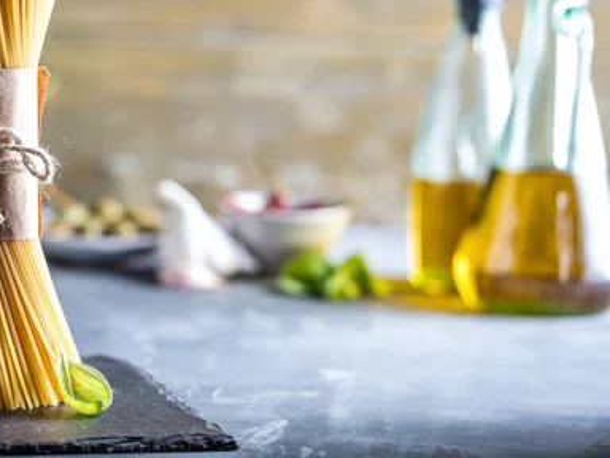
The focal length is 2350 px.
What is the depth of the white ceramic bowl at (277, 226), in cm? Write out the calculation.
Endpoints: (219, 206), (349, 222)
Actual size ≈ 9.5 cm
Apparent size = √((349 - 219)² + (222 - 206)²) = 131 px
Depth = focal length × actual size / apparent size = 2350 × 9.5 / 131 = 170.4 cm
